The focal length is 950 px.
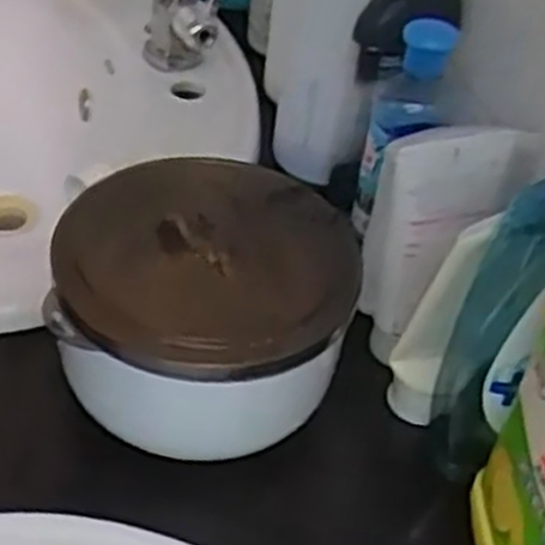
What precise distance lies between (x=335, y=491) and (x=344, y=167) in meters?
0.232

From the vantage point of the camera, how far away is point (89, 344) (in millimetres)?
437

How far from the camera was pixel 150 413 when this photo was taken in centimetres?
46.0

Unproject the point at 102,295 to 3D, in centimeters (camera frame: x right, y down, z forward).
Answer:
(-8.1, 1.1, 45.1)

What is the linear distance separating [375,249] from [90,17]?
16.30 inches

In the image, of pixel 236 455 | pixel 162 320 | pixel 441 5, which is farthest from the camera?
pixel 441 5

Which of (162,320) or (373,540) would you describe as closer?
(162,320)

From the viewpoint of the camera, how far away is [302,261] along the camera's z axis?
1.559ft

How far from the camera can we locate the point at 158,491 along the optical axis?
0.496m

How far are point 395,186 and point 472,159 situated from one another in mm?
42

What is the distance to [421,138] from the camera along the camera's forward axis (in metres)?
0.476

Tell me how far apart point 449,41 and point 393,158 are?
9.4cm

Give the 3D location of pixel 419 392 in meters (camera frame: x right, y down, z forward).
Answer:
(0.080, 0.066, 0.527)

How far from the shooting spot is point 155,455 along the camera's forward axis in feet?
1.605

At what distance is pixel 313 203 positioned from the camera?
1.672 ft

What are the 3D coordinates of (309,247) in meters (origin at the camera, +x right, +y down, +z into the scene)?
(0.018, -0.012, 0.482)

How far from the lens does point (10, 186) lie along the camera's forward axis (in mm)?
854

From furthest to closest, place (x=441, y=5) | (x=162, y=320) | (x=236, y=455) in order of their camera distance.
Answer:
(x=441, y=5), (x=236, y=455), (x=162, y=320)

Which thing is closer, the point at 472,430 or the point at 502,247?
the point at 502,247

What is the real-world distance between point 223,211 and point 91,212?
69mm

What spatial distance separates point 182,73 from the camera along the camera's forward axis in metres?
0.758

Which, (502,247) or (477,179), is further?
(477,179)

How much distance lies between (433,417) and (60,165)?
438mm
